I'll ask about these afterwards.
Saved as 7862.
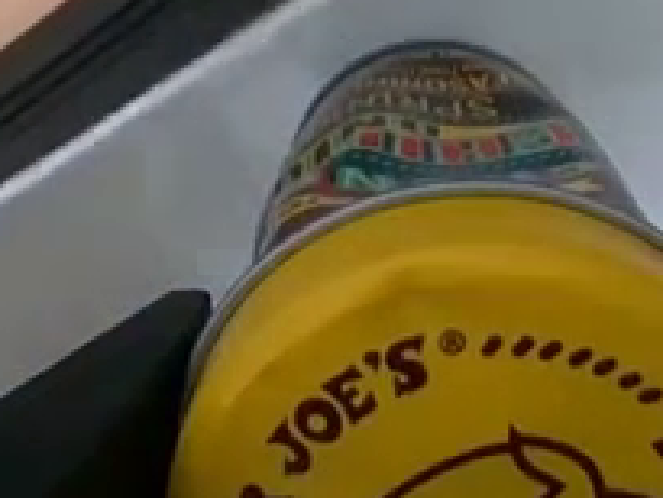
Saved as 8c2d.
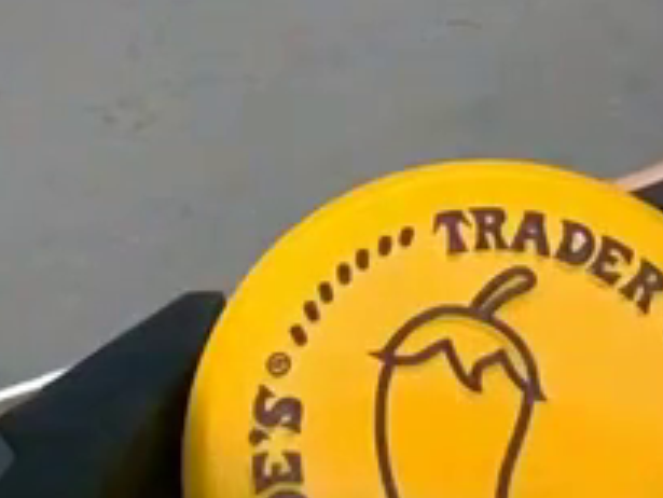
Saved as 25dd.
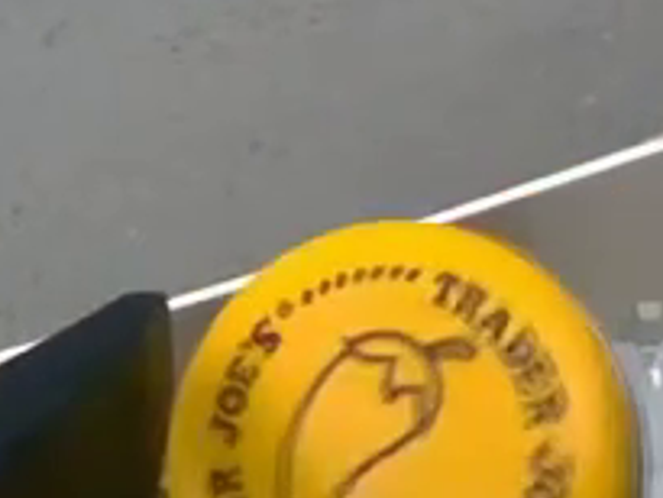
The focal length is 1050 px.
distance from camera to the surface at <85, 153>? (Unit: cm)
128.2 cm.
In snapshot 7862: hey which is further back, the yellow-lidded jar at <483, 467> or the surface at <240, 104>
The surface at <240, 104>.
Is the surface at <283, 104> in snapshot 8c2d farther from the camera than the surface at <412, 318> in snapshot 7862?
Yep.
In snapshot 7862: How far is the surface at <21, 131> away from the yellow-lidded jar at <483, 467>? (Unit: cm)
12.6 cm.
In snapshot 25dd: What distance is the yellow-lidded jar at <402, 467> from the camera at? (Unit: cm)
10.3 cm.
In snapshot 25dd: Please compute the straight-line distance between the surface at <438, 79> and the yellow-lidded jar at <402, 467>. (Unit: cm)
111.2 cm.
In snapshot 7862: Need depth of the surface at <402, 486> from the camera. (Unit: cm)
7.8 cm.
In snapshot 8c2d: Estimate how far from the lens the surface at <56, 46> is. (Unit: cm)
138.3 cm.
